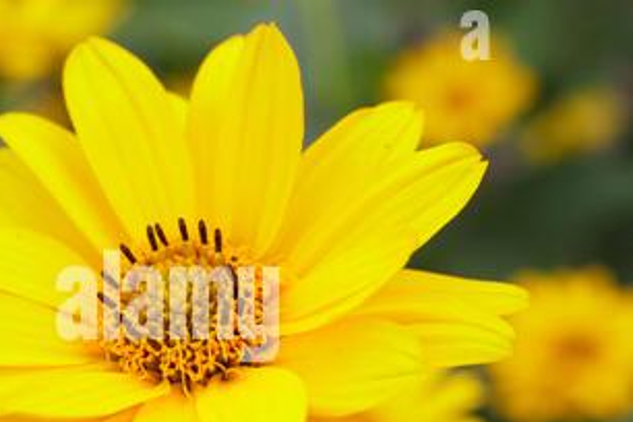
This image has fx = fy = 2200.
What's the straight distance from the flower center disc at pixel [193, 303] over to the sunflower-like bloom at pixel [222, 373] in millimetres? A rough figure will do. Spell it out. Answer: Twelve millimetres
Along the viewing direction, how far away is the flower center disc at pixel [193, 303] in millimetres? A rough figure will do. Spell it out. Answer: Two hundred fifty-eight millimetres
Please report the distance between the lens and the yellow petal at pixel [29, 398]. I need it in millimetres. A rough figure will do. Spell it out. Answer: Two hundred twenty-nine millimetres
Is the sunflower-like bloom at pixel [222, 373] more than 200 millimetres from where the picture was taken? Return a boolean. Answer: True
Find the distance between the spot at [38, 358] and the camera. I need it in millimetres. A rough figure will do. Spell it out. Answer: Two hundred forty millimetres
